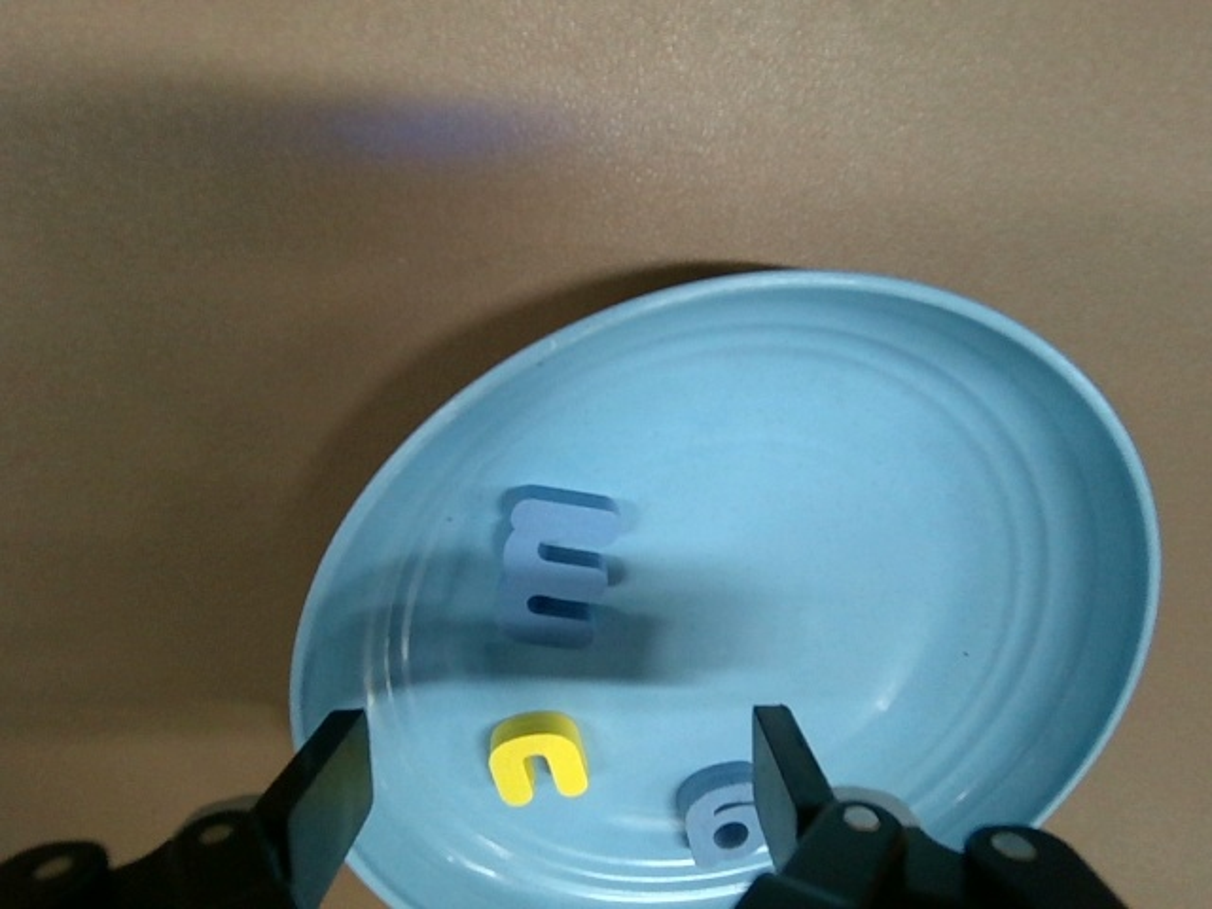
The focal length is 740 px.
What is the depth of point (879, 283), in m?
0.127
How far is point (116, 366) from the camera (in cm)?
14.2
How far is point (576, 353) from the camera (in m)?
0.135
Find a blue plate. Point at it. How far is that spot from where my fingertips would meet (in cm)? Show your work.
Where the fingertips would meet: pixel (561, 724), depth ≈ 16.4 cm
Blue plate: pixel (909, 495), depth ≈ 17.5 cm
Forward = object depth - fingertip depth = 17.5 - 16.4 = 1.1 cm
Right of the fingertips ≈ 8.2 cm
Down from the fingertips ≈ -5.1 cm
Distance = √(forward² + right² + down²) = √(1.1² + 8.2² + (-5.1)²) = 9.7 cm
